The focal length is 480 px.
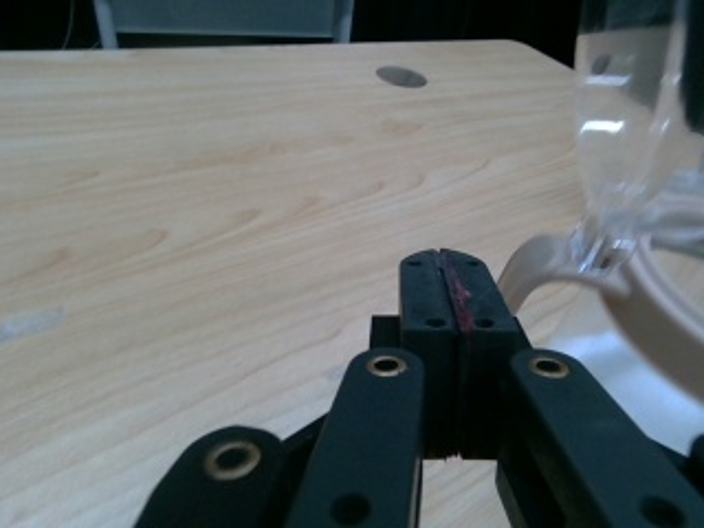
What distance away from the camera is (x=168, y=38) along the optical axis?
4.875ft

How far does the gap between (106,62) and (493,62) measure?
1.263ft

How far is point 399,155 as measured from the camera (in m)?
0.339

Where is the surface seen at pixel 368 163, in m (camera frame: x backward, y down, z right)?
(-0.324, -0.068, 0.012)

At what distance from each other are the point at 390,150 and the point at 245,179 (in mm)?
109

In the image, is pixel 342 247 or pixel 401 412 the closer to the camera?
pixel 401 412

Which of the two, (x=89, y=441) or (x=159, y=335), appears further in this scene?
(x=159, y=335)

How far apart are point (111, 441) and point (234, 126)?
0.743 ft

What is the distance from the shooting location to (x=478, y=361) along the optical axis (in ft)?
0.260

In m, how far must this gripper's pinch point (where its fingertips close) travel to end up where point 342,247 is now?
0.148

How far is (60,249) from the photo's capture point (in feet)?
0.752

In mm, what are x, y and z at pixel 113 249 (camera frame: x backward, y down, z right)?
(-234, -7, -111)

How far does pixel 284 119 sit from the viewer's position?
0.352 m

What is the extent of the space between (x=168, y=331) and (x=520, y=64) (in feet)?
1.631

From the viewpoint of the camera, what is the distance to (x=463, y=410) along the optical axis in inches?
3.18

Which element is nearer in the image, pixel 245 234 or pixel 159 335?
pixel 159 335

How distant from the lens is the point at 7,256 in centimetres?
22.2

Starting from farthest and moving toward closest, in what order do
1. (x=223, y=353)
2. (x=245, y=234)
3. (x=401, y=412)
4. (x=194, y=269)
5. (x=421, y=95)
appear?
(x=421, y=95)
(x=245, y=234)
(x=194, y=269)
(x=223, y=353)
(x=401, y=412)

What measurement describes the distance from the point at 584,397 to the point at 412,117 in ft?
1.156

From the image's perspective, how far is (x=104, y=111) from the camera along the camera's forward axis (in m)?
0.324

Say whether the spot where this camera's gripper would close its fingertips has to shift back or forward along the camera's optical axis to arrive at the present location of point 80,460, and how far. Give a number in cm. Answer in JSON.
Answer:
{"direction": "forward", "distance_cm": 5.0}

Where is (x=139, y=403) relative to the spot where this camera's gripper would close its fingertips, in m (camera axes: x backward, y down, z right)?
(-0.067, 0.043, -0.096)

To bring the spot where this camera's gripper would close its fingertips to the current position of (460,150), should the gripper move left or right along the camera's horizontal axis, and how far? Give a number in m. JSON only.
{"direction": "right", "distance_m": 0.064}

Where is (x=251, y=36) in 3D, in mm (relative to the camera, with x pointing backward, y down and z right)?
(-1566, -734, -319)

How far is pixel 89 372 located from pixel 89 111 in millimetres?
207

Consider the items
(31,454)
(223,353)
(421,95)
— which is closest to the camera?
(31,454)

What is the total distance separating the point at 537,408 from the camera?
62 millimetres
